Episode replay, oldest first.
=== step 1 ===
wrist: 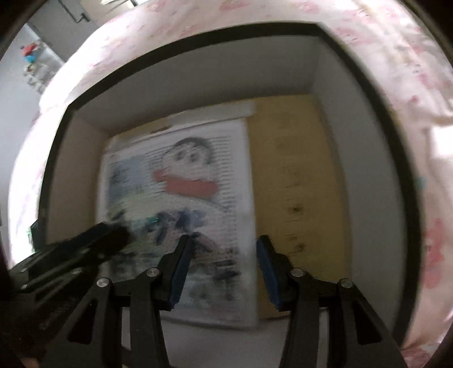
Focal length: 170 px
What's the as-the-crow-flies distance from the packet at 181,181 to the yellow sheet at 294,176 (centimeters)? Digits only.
10.5
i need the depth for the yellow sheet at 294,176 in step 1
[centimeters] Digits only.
14.5
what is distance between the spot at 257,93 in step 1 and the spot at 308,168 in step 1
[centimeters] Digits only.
10.5
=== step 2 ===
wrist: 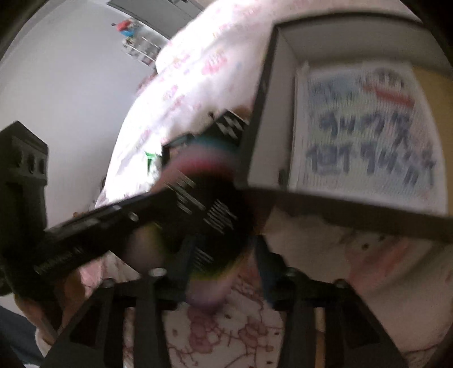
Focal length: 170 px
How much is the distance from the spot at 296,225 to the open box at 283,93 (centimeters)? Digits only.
15.3
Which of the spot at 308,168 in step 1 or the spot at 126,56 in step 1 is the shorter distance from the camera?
spot at 308,168 in step 1
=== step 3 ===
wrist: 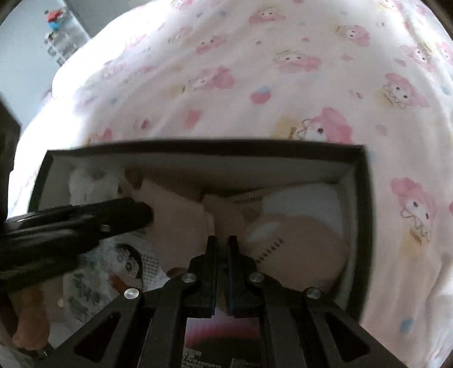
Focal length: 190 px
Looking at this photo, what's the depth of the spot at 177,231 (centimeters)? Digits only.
12.3
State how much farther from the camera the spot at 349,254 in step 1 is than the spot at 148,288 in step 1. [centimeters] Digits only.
5.0
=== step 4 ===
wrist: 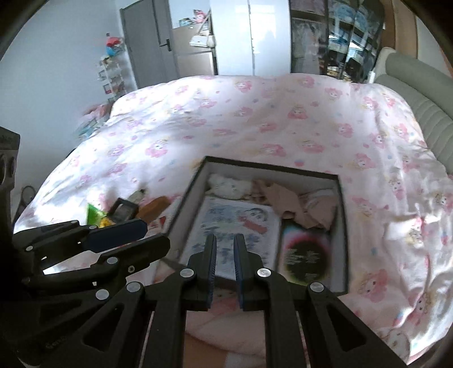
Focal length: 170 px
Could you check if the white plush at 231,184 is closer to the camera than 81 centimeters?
yes
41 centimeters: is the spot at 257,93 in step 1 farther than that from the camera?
no
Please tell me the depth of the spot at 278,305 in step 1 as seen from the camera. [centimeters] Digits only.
6.5
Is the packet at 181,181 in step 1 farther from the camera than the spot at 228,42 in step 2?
no
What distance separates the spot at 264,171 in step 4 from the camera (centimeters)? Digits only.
35.9
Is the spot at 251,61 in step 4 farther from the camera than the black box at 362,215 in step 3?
yes
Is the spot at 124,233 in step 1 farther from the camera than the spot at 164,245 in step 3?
yes
